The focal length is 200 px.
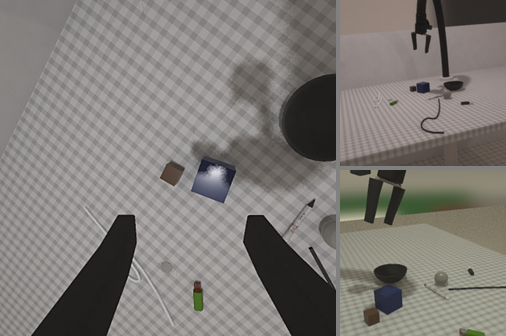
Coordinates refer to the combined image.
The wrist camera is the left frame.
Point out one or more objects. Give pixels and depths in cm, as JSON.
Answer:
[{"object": "block", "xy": [213, 179], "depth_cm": 27.5}, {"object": "pen", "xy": [298, 220], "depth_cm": 28.9}, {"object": "bowl", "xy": [330, 117], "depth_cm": 26.1}, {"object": "coin", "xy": [166, 267], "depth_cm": 37.2}, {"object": "plug", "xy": [197, 297], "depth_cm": 35.2}]

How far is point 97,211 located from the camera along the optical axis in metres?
0.399

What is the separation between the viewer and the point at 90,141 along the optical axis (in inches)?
14.91

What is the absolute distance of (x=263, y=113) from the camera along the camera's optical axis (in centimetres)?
28.8

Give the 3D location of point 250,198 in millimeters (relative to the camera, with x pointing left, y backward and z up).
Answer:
(-134, -312, -49)

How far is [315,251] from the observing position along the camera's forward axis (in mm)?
296

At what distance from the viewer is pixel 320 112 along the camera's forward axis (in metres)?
0.264

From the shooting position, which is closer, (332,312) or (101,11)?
(332,312)

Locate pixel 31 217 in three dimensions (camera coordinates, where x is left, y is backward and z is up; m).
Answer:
(0.294, -0.450, -0.109)

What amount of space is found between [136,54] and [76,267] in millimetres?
438

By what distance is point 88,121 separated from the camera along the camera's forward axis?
37.4cm

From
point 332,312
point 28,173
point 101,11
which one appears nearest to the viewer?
point 332,312

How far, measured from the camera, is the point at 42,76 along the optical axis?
38.7 cm

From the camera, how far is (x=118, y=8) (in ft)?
1.072

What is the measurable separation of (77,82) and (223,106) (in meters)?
0.262

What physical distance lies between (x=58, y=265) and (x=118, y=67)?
427 mm

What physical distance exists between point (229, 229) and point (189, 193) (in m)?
0.089

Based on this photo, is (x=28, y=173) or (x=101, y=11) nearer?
(x=101, y=11)
